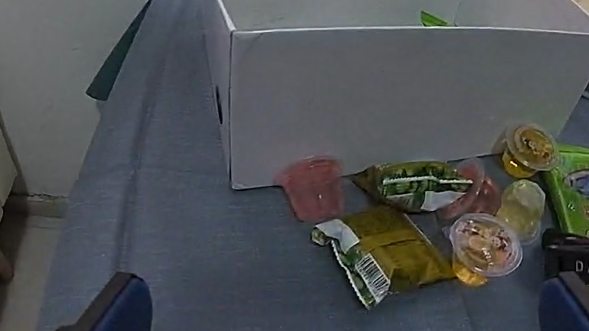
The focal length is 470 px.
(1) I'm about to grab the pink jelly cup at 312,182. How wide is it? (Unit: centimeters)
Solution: Somewhere near 3.4 cm.
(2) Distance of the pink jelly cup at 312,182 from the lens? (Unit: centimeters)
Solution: That's 29.0 cm.
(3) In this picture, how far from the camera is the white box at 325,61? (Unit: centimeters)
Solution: It's 25.7 cm away.
